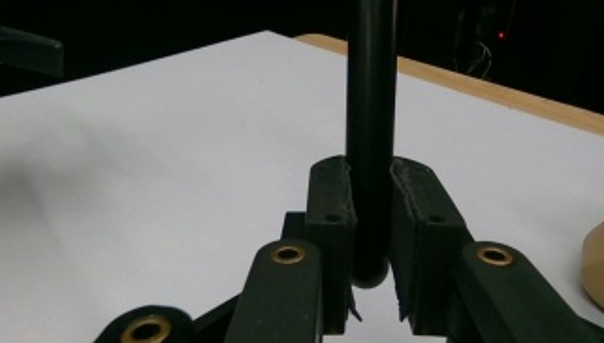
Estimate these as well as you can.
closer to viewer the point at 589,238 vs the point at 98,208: The point at 589,238
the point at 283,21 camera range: 145.7 cm
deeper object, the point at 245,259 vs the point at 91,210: The point at 91,210
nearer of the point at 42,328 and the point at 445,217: The point at 445,217
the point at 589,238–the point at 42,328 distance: 29.3 cm
